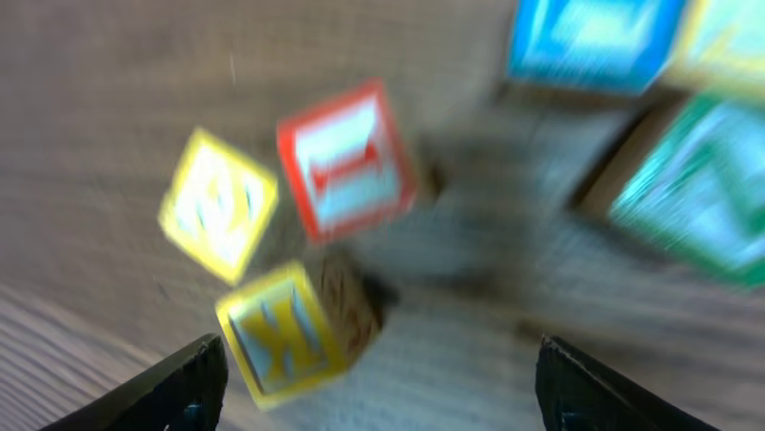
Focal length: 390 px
### To push the yellow-edged block at [221, 198] closer to the yellow block at [715, 65], which way in the camera image should the gripper shove it, left or right?
right

### If the yellow-edged block at [221, 198] swapped spots with whatever lies at the centre of the frame, would the centre item head right or left?
left

### Would you agree or disagree with calling it a mistake to say the yellow block at [715, 65] is right of the gripper from the camera's view?
disagree

